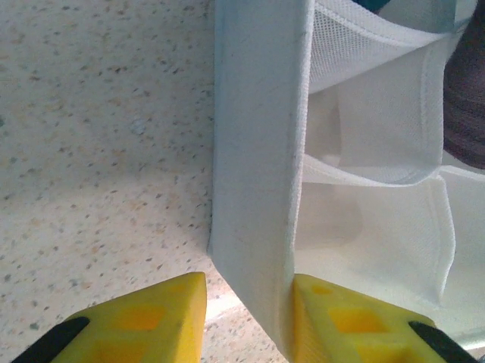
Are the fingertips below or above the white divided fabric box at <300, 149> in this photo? below
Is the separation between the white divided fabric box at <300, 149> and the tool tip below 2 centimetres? no
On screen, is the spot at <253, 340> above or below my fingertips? below
